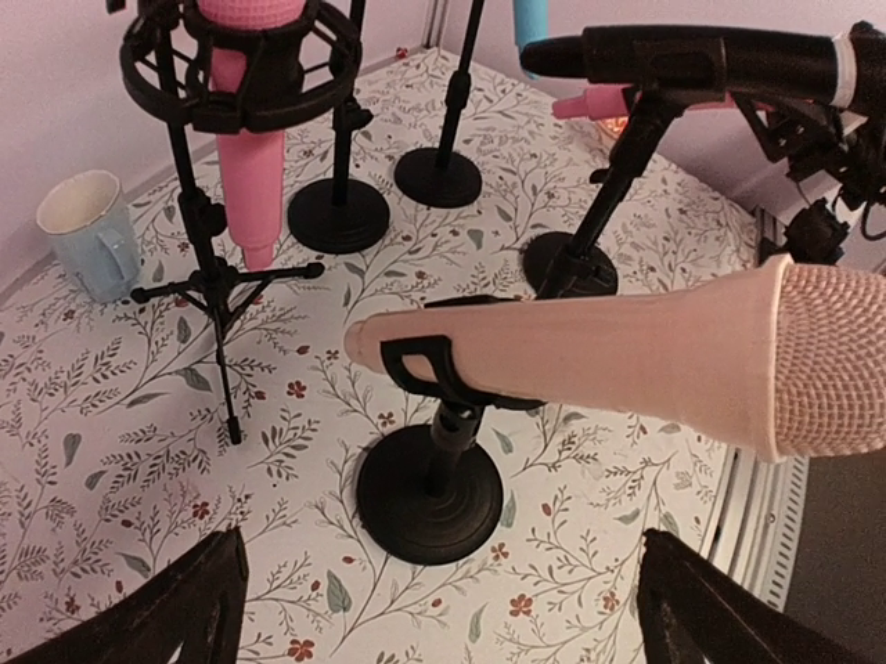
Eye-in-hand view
**Question:** What is the position of the light blue mug relative to the gripper's fingertip point, as x, y, z in centimetres with camera axes x right, y down, z forward?
**Answer:** (-28.4, -11.1, 23.3)

